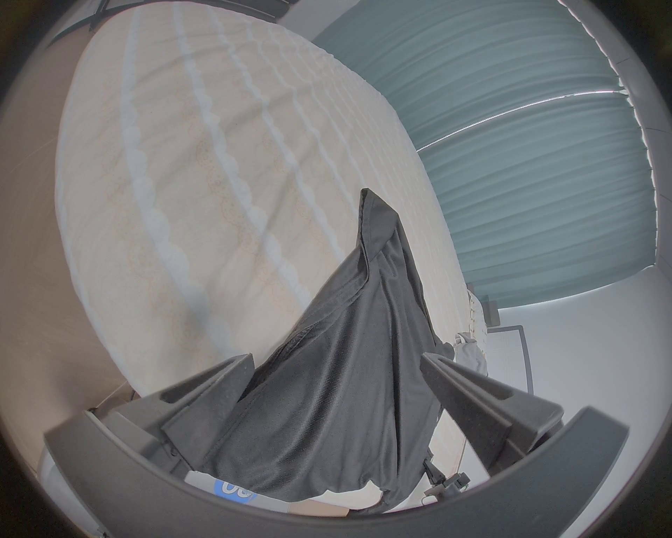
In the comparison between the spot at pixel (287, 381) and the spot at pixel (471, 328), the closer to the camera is the spot at pixel (287, 381).
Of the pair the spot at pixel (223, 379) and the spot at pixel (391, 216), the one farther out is the spot at pixel (391, 216).
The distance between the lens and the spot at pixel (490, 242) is 50.8 inches.
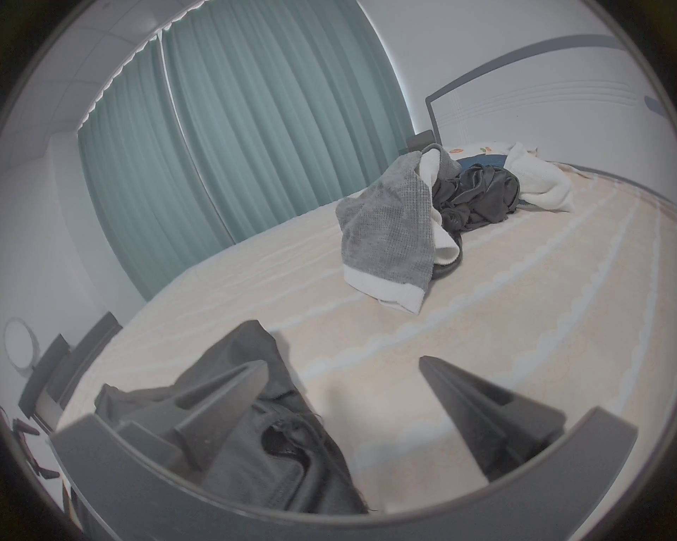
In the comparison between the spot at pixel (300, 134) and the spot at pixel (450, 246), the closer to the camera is the spot at pixel (450, 246).
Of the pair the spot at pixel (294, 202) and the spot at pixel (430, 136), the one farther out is the spot at pixel (294, 202).
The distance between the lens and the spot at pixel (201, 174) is 45.5 inches.
